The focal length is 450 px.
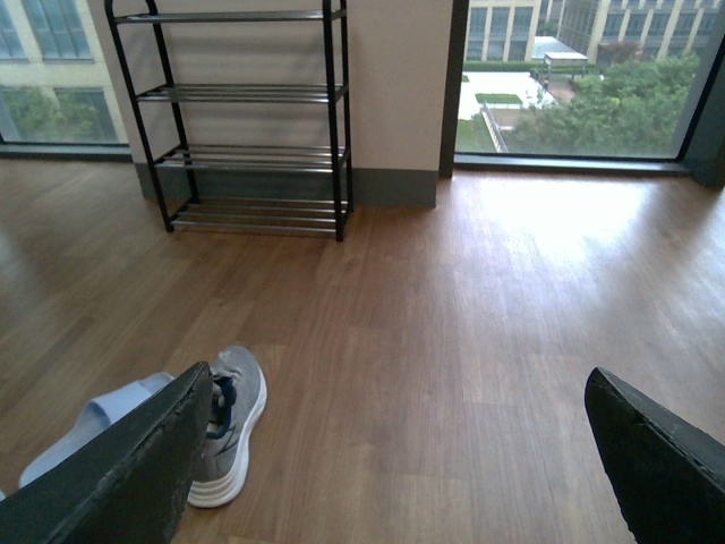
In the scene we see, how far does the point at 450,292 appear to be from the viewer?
3.364 feet

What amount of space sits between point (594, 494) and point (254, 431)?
0.50 m

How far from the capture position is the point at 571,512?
588 mm

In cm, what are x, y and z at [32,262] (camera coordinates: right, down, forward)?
(-84.7, -3.9, 114.4)

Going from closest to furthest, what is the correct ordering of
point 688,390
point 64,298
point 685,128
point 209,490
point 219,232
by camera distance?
1. point 209,490
2. point 688,390
3. point 64,298
4. point 219,232
5. point 685,128

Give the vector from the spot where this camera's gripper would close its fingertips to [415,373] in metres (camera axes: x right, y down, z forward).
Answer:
(0.085, 0.148, 0.704)

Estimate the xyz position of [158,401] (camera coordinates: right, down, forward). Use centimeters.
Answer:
(-3.7, 2.2, 8.1)

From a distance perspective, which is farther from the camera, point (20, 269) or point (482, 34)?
point (482, 34)

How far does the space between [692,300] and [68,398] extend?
1273 millimetres

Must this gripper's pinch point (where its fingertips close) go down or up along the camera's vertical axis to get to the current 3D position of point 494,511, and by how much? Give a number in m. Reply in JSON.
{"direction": "down", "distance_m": 0.287}

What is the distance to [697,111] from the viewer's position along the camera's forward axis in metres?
1.60

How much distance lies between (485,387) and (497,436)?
10.4 cm

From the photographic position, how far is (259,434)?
0.69 m

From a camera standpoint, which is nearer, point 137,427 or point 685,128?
point 137,427

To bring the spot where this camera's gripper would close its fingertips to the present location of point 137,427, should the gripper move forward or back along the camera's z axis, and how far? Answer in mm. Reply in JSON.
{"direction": "back", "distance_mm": 25}

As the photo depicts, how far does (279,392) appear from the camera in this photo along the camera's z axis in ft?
2.51

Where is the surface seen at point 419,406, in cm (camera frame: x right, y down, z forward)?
(9.3, 21.2, 74.1)

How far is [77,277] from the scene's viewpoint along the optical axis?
3.561 ft

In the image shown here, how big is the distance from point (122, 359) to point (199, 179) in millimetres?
788

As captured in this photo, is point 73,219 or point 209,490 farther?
point 73,219

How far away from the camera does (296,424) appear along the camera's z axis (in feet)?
2.33

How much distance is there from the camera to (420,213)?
1.40m

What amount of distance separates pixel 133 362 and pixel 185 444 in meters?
0.85

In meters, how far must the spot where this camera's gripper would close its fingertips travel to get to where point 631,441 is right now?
0.05

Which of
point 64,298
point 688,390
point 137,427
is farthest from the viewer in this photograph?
point 64,298

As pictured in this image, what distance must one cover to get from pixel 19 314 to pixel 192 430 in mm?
1119

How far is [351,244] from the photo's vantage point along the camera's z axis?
1.22 m
